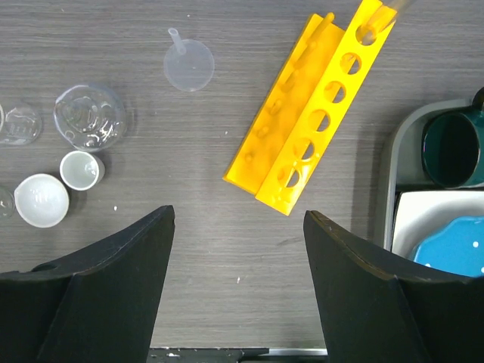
If this image were split down the middle into two tiles, which tile would hold the white dish at column 41, row 196, left or right? left
Which way should the teal mug slide to get farther from the centre of the photo, left or right? right
